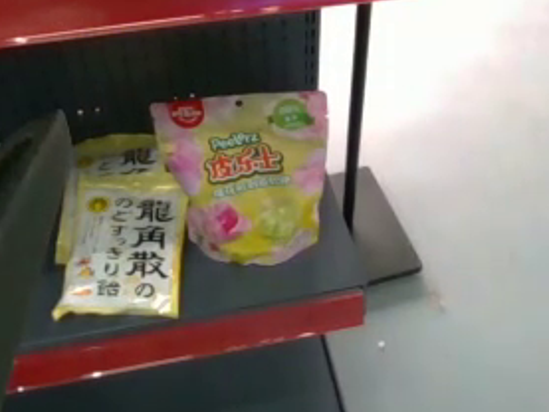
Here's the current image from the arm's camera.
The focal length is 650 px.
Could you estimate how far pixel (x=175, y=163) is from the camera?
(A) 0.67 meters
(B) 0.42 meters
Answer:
(A)
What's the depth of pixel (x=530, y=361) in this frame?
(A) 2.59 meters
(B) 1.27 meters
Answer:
(B)
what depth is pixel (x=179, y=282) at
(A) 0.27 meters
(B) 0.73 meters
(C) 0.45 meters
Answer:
(B)
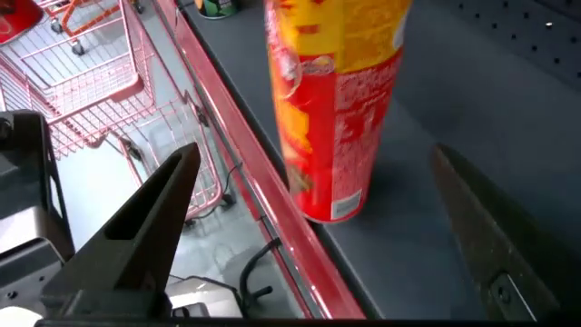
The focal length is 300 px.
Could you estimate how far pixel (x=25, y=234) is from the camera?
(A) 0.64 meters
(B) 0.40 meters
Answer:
(B)
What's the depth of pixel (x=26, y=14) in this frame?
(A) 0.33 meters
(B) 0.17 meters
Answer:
(A)
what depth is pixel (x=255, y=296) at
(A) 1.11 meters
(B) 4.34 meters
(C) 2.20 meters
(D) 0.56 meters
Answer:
(A)
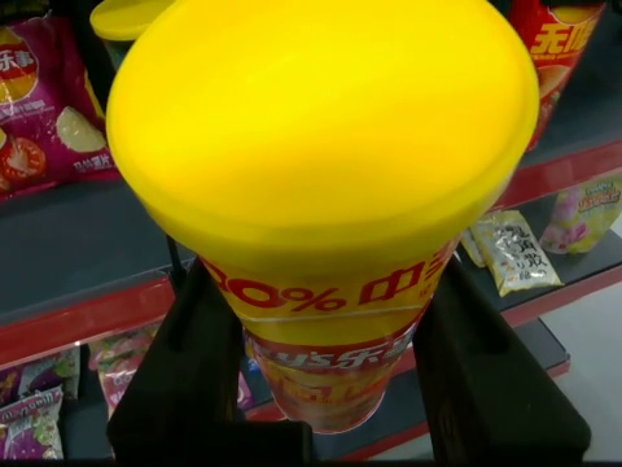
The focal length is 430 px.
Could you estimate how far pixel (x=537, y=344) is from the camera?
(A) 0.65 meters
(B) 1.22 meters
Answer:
(B)
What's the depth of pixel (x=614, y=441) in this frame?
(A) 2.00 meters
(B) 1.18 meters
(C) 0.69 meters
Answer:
(B)
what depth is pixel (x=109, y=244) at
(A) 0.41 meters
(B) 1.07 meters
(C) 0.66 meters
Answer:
(A)
